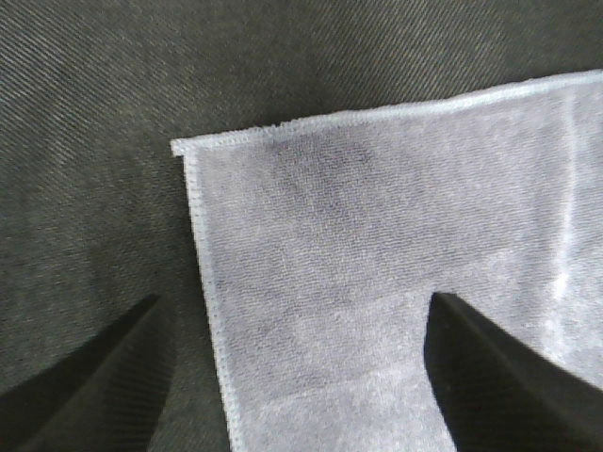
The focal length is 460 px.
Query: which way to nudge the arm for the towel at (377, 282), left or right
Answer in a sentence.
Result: Pretty sure it's right.
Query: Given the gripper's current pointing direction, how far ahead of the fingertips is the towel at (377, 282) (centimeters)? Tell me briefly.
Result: 7.1 centimetres in the pointing direction.
